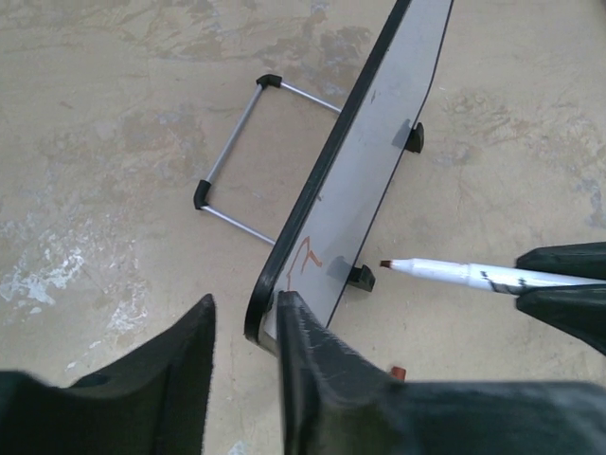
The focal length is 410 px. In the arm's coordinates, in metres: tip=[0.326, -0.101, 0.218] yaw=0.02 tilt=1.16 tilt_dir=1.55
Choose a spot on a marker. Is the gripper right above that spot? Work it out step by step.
Marker: pixel (503, 280)
Going straight down, the gripper lands at: (252, 297)
Error right in the picture: about 0.093 m
Error up in the picture: about 0.007 m
Picture right, in the arm's axes = (cos(yaw), sin(yaw)) = (cos(0.02), sin(0.02)) = (1.000, 0.020)
Picture up, in the arm's axes = (-sin(yaw), cos(yaw)) = (-0.020, 1.000)
Move = error right * picture right + error up * picture up = 0.093 * (1.000, 0.020) + 0.007 * (-0.020, 1.000) = (0.093, 0.009) m
New position = tip + move = (0.326, -0.101) + (0.093, 0.009) = (0.419, -0.092) m
Distance to move = sqrt(0.093^2 + 0.009^2) = 0.093 m
Lined up (within 0.02 m)? 0.093 >= 0.02, so no
